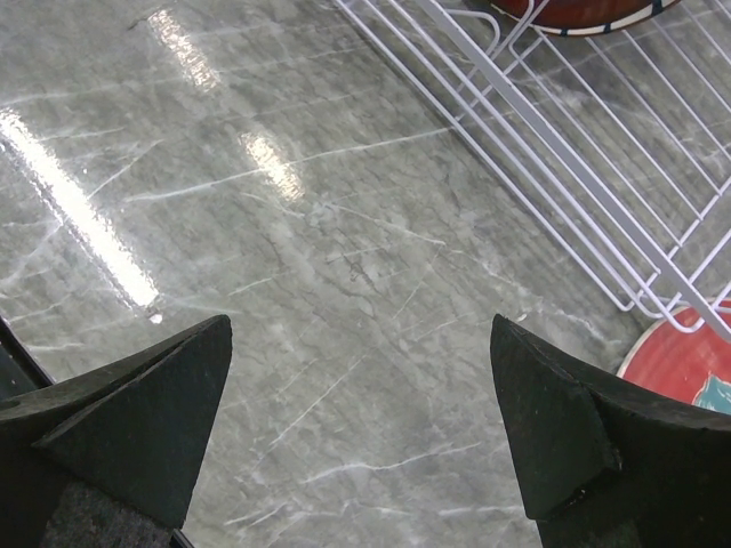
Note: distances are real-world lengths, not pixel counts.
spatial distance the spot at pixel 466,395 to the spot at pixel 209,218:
8.8 inches
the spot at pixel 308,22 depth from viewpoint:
13.0 inches
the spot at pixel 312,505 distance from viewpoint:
12.2 inches
